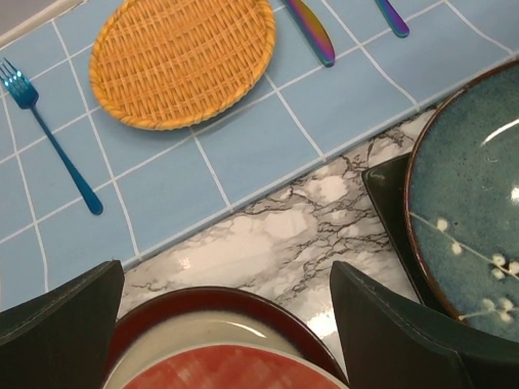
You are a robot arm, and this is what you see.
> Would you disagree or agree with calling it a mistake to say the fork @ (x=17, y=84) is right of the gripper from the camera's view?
Agree
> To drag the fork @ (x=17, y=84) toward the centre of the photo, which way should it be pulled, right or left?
Right
